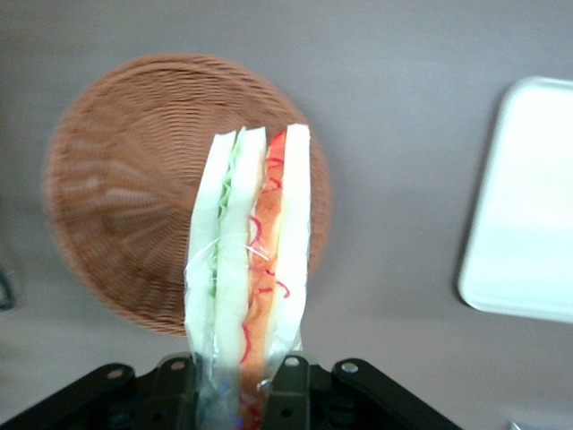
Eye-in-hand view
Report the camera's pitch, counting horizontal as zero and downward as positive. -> ~78 deg.
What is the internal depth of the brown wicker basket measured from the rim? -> ~4.7 cm.
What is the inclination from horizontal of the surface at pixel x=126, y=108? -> ~51 deg.
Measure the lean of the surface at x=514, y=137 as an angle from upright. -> ~90 deg.
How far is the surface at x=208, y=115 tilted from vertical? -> ~88 deg.
